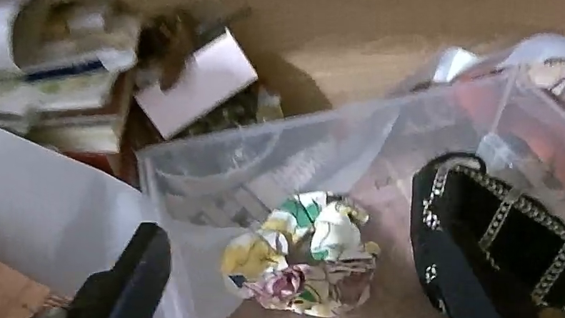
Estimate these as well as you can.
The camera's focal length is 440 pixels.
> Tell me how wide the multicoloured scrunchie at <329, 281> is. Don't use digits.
Eight centimetres
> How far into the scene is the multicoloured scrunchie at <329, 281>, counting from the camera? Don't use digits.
Twenty-one centimetres
